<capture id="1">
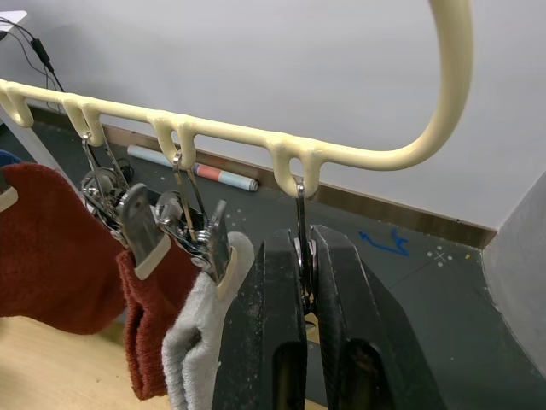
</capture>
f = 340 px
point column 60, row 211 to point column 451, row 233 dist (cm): 111.4
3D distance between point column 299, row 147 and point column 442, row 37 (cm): 4.6
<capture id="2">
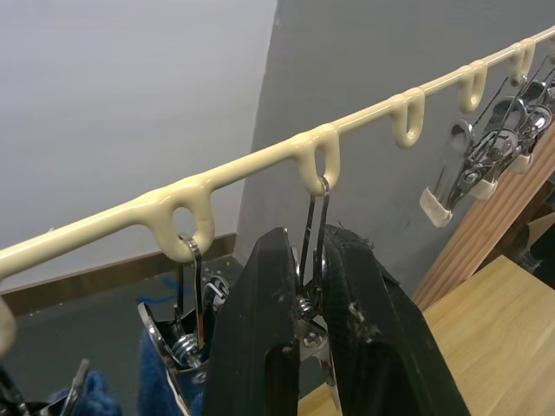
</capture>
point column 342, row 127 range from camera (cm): 10.9
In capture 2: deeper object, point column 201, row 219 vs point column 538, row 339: point column 538, row 339
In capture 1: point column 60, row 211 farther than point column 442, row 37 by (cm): 12.9
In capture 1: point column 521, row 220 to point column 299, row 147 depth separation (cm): 73.5
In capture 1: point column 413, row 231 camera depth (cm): 111.1
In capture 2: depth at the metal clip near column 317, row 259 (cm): 8.8
